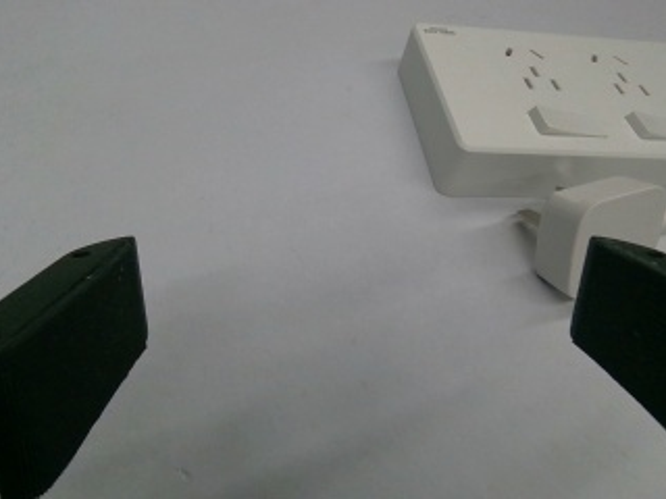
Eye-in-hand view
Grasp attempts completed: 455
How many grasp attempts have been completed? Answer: 455 grasp attempts
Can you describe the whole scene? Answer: A white power strip with sockets and rocker switches sits at the upper right of a plain, pale surface, partly cut off by the edge of the photo. A white plug adapter lies just in front of it, partly hidden by the right one of two dark gripper fingers. The rest of the surface is mostly empty.
Which is closer: the power strip @ (606, 115), point (198, 377)? Answer: Point (198, 377) is in front.
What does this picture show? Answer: A white power strip and a white plug adapter lie on a pale surface, with two dark gripper fingers at the edges of the view.
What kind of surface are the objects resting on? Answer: A plain, pale grey-white surface
